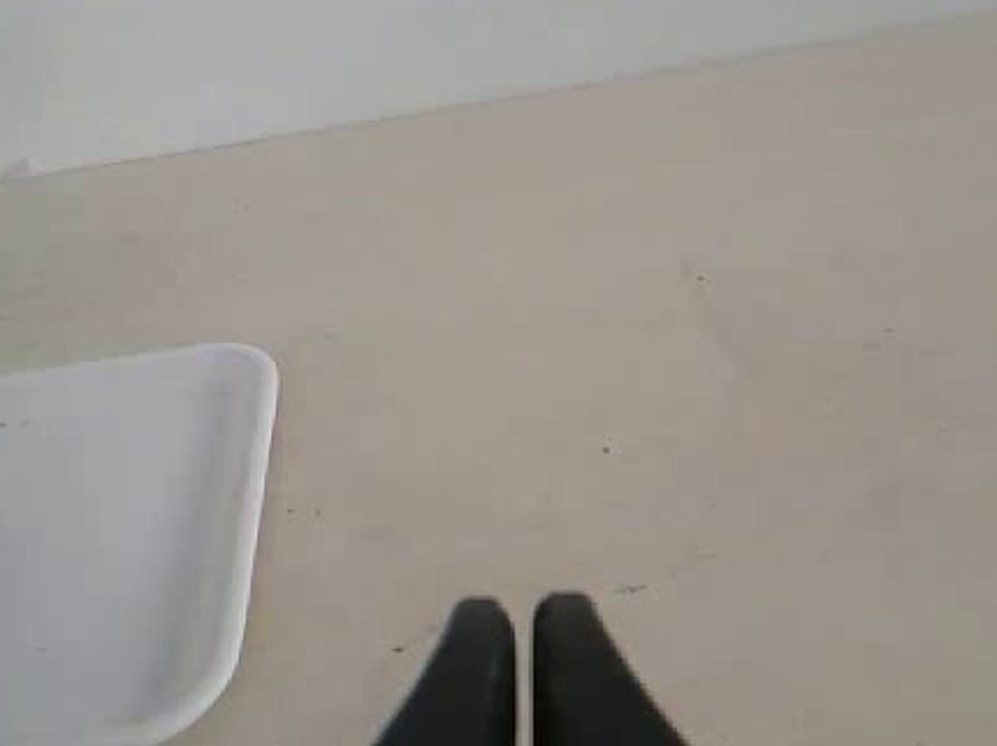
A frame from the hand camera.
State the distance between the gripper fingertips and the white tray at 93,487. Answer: approximately 33.8 centimeters
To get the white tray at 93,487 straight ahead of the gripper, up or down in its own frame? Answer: down
